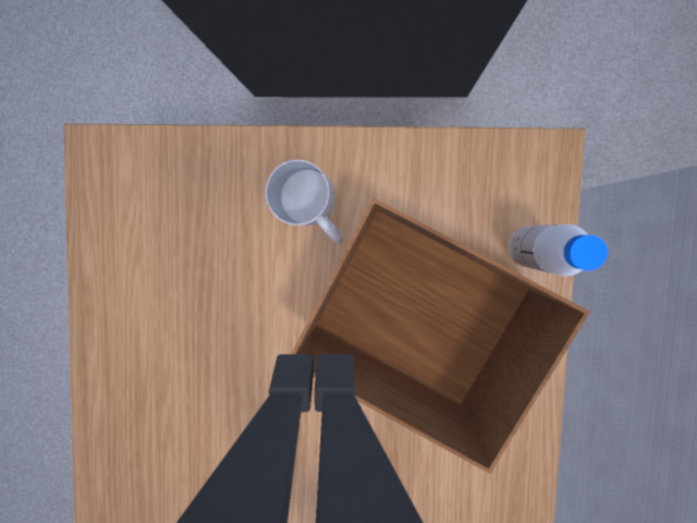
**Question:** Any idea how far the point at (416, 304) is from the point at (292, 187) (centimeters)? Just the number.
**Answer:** 21.0

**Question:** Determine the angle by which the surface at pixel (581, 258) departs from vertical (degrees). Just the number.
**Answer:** 90

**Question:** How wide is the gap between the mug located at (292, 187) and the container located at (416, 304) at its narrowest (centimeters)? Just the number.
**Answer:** 1.4

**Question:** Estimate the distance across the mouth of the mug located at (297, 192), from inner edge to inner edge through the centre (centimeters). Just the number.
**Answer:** 6.8

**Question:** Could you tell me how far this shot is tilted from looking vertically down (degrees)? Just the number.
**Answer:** 7

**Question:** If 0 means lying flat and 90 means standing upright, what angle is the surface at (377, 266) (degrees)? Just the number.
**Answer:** 0

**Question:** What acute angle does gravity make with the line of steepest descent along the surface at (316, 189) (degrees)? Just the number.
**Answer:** 90

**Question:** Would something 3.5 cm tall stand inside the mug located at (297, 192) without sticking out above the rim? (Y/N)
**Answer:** Y

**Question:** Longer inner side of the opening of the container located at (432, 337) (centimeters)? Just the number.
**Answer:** 20.4

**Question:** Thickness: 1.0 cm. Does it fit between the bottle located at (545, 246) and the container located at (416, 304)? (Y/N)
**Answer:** Y

